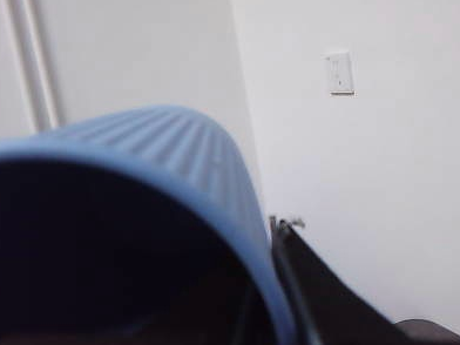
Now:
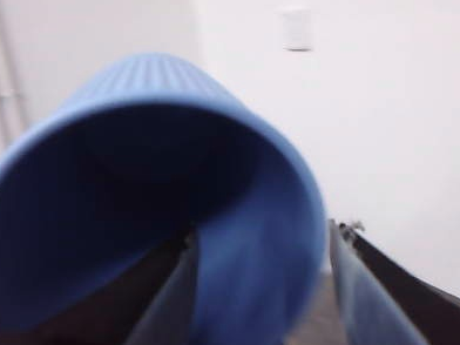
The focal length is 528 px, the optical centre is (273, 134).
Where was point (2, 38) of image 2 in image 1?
[51, 79]
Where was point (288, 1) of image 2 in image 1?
[330, 44]
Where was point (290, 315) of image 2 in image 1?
moved
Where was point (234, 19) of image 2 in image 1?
[276, 62]
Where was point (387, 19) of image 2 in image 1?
[434, 63]
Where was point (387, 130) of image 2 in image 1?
[434, 179]
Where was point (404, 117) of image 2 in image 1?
[452, 166]
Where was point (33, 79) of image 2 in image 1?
[78, 119]
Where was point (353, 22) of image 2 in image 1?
[398, 66]
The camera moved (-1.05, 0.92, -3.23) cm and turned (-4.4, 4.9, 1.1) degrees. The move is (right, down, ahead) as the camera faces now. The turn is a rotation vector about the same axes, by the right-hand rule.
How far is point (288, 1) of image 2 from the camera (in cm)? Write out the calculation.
Match in image 1: (330, 44)
Lens distortion: small
Without the rotation = (330, 44) rotated by (4.4, -4.9, -1.1) degrees = (283, 2)
Parallax in x = 283 − 288 = -5 px, too small to triangulate
Estimated depth ≈ 115.7 cm
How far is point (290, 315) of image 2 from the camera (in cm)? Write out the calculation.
Match in image 1: it moved, so can't triangulate
Estimated depth ≈ 11.9 cm
